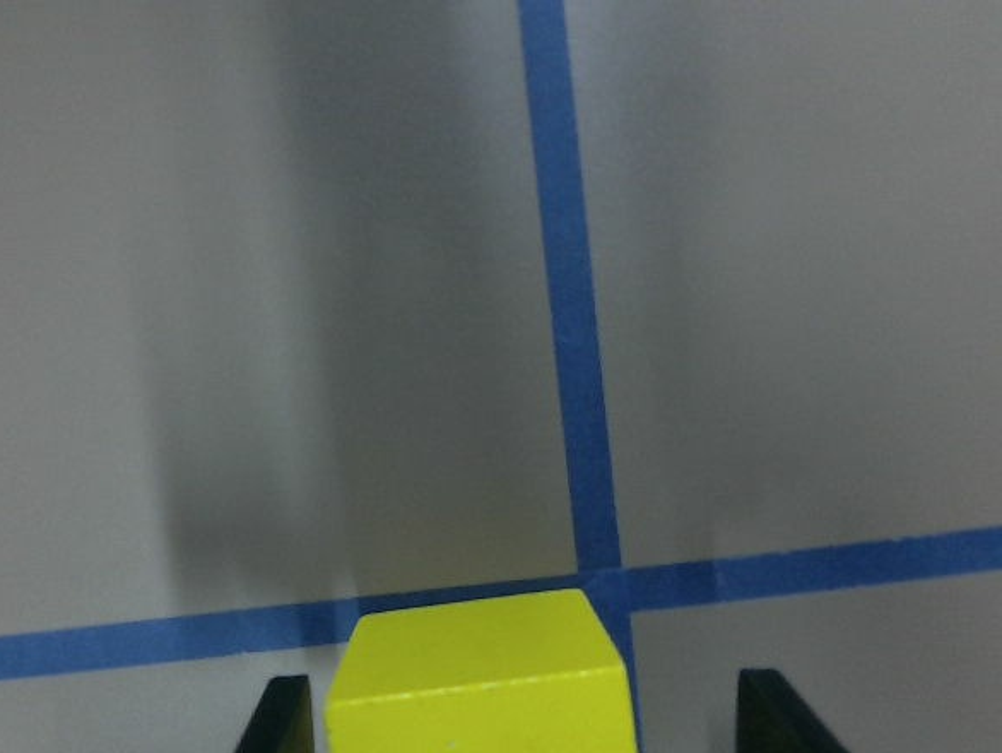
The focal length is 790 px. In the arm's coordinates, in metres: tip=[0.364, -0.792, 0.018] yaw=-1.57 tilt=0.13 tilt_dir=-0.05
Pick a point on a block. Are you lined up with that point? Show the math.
Block: pixel (479, 709)
Where the gripper would land: (520, 698)
Gap right in the picture ≈ -0.009 m
Gap up in the picture ≈ 0.010 m
Picture right, in the arm's axes = (cos(yaw), sin(yaw)) = (cos(-1.57), sin(-1.57)) = (0.001, -1.000)
Picture up, in the arm's axes = (-sin(yaw), cos(yaw)) = (1.000, 0.001)
Move = gap right * picture right + gap up * picture up = -0.009 * (0.001, -1.000) + 0.010 * (1.000, 0.001) = (0.010, 0.009) m
New position = tip + move = (0.364, -0.792) + (0.010, 0.009) = (0.374, -0.783) m
Distance to move = sqrt(0.010^2 + 0.009^2) = 0.013 m
Lined up (within 0.02 m)? 0.013 < 0.02, so yes
